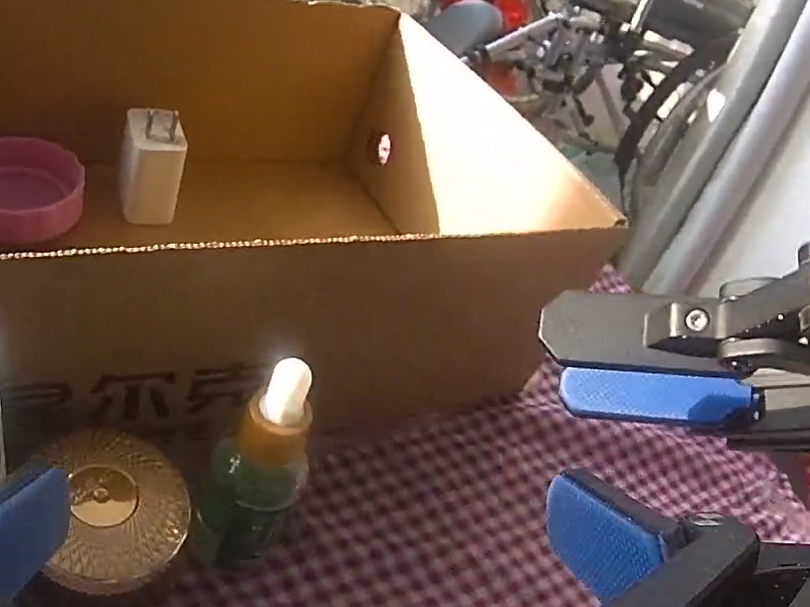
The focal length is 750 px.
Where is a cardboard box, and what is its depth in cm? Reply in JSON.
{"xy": [206, 328], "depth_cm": 23.0}
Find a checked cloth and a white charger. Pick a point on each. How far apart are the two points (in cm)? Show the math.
Checked cloth: at (405, 537), depth ≈ 28.3 cm
White charger: at (155, 167), depth ≈ 34.2 cm
Offset across the image ≈ 19.0 cm
Depth offset = 34.2 - 28.3 = 5.9 cm
Distance = √(offset across the image² + depth offset²) = √(19.0² + 5.9²) = 19.9 cm
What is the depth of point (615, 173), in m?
1.320
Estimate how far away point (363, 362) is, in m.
0.278
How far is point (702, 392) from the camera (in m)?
0.176
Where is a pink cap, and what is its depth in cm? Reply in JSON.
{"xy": [17, 187], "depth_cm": 34.2}
